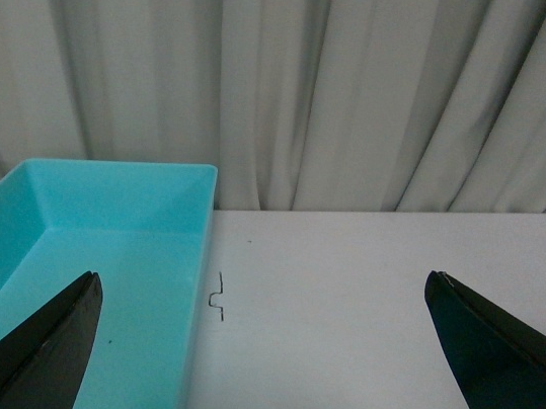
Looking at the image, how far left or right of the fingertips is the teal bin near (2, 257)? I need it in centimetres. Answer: 26.0 to the left
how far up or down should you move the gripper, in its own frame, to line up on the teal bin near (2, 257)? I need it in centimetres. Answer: 22.8 down
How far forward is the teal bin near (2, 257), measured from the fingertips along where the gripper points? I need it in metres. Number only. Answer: 0.284
